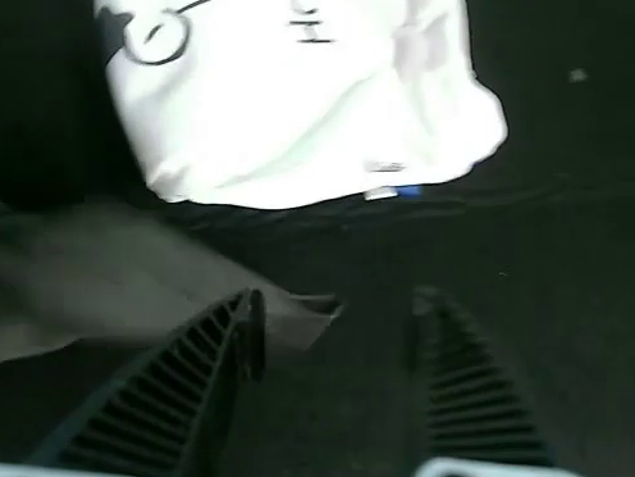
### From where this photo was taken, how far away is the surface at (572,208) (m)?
I'd estimate 0.331 meters.

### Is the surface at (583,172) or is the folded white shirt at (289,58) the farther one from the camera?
My answer is the surface at (583,172).

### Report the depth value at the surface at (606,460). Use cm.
Depth: 30.6 centimeters.

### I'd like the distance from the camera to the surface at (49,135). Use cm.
It's about 25.6 centimeters away.

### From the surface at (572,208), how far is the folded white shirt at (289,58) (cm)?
I get 18.5 centimeters.

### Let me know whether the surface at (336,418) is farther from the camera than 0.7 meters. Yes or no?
no

